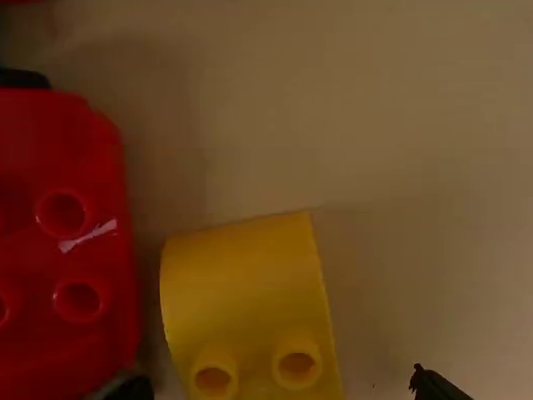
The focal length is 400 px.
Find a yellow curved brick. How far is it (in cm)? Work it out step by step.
Pixel: (255, 309)
Edge pixels: (174, 362), (331, 335)
Apparent size = √((331 − 174)² + (362 − 335)²) = 159 px
Actual size ≈ 3.2 cm
Depth = focal length × actual size ÷ apparent size = 400 × 3.2 ÷ 159 = 8.1 cm
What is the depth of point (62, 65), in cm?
8.1
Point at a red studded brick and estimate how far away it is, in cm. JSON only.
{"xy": [30, 236], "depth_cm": 6.6}
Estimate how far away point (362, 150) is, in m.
0.088
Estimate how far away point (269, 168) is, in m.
0.089
